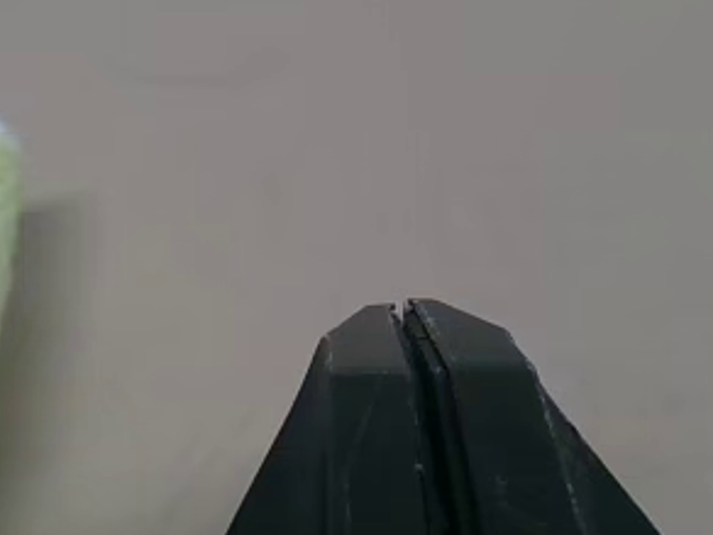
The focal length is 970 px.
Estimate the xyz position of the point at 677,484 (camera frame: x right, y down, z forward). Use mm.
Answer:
(61, 41, 186)

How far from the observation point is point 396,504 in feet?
0.221

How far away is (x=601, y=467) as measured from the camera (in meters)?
0.072

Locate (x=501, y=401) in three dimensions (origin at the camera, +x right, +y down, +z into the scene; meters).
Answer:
(0.011, 0.010, 0.075)

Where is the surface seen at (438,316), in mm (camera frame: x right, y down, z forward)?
(7, 4, 90)

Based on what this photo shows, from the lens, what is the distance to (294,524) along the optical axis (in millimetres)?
68

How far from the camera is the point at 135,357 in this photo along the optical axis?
0.229 metres

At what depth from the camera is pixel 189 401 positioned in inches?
8.53

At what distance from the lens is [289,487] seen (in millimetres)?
71

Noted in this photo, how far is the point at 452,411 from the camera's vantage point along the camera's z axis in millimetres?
75

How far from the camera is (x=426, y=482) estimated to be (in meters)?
0.070

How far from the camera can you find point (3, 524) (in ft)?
0.638
